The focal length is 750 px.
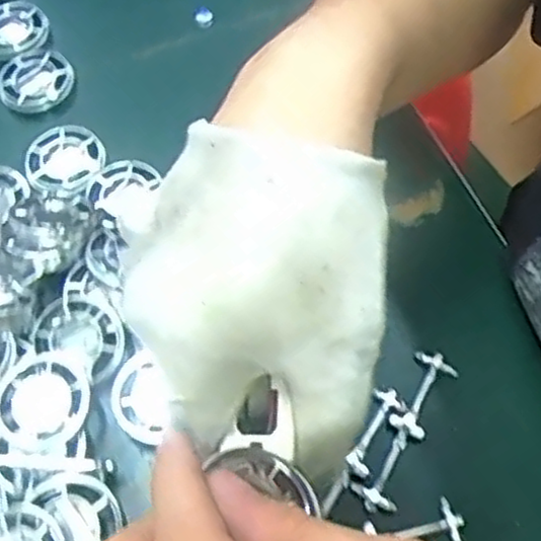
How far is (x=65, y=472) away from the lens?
29.2 cm

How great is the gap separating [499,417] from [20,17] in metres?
0.339

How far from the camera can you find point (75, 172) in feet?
1.227

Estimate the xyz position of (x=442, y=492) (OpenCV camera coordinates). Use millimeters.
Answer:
(68, 88, 298)

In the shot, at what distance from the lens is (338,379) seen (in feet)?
0.746

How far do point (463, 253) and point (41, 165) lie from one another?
215 millimetres

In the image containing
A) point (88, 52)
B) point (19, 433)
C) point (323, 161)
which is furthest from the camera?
point (88, 52)

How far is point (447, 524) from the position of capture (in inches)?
11.45

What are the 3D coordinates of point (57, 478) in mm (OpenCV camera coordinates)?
(-83, 81, 291)

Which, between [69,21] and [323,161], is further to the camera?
[69,21]

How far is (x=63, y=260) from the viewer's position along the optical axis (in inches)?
13.28

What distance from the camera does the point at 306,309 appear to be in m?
0.218

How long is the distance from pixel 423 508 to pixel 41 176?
236mm

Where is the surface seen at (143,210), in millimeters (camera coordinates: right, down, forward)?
(-63, -30, 372)

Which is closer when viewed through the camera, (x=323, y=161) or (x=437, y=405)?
(x=323, y=161)

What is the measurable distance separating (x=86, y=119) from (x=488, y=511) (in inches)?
11.24

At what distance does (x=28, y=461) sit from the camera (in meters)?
0.294

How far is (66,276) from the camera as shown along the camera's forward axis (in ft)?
1.118

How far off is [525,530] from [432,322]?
0.092 metres

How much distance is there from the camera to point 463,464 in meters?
0.304

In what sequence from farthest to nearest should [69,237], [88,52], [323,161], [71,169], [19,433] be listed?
1. [88,52]
2. [71,169]
3. [69,237]
4. [19,433]
5. [323,161]

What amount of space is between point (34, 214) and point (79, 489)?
0.131m

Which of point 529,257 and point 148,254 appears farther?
point 529,257
